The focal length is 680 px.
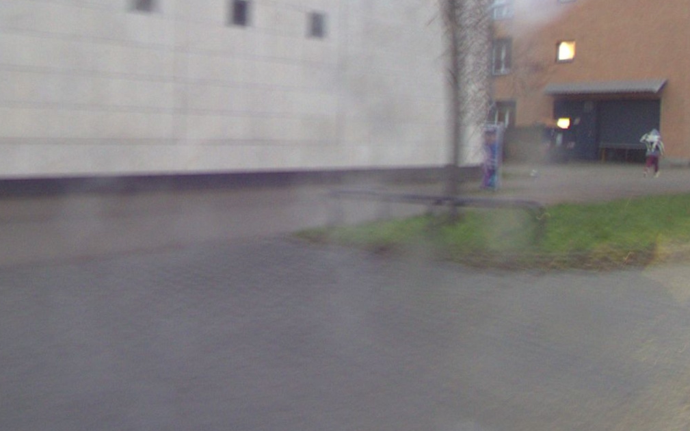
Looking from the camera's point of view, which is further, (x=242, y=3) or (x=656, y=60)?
(x=656, y=60)

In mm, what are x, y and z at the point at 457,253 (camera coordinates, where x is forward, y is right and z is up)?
(7936, 1196, -388)

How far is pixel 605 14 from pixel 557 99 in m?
4.78

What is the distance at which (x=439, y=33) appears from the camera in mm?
19315

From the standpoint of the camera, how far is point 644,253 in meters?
8.86

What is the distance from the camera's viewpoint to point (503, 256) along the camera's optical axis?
800 centimetres

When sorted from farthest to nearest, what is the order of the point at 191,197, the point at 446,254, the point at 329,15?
the point at 329,15 > the point at 191,197 > the point at 446,254

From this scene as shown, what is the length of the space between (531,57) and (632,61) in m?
5.23

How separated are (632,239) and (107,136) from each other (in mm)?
8531

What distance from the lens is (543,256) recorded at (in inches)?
319

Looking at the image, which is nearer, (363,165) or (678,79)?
(363,165)

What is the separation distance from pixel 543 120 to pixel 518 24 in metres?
8.18

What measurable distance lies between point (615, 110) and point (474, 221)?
103 feet

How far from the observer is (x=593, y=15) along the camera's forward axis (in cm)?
3748

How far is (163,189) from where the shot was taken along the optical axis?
12620mm

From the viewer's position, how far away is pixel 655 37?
117ft

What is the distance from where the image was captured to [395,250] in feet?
26.1

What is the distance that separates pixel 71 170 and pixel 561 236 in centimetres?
797

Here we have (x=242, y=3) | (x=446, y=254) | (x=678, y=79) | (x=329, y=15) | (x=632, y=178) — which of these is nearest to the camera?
(x=446, y=254)

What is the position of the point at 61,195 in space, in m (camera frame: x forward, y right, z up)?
(10.98, -4.83, 0.30)

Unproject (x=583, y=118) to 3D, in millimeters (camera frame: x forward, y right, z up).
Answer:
(38356, 12335, 5045)

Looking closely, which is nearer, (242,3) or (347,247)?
(347,247)

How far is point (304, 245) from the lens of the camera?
309 inches
